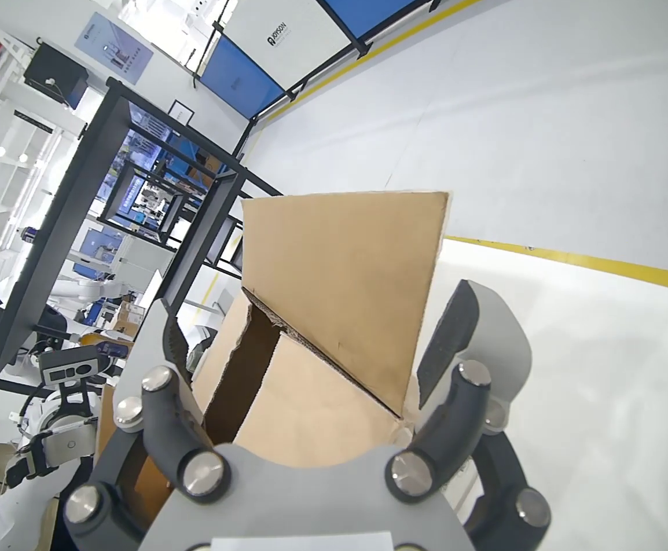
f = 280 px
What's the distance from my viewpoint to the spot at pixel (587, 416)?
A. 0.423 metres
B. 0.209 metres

B. 0.209 metres

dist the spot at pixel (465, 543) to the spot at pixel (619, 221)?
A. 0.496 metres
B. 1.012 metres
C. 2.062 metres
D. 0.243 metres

B. 1.012 metres

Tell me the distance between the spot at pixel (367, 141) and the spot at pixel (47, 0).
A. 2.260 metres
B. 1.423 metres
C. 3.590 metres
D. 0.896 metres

C. 3.590 metres

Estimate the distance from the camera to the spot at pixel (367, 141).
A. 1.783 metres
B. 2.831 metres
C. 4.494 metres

A. 1.783 metres

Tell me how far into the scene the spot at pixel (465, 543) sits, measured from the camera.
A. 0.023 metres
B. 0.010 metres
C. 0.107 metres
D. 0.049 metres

D. 0.049 metres

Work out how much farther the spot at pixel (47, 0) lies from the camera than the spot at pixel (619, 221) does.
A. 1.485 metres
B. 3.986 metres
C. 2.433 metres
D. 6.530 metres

A. 1.485 metres

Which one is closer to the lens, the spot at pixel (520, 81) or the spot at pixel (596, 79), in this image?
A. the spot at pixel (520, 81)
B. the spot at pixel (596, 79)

B. the spot at pixel (596, 79)

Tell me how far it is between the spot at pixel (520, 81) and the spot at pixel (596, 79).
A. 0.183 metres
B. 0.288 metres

B. 0.288 metres

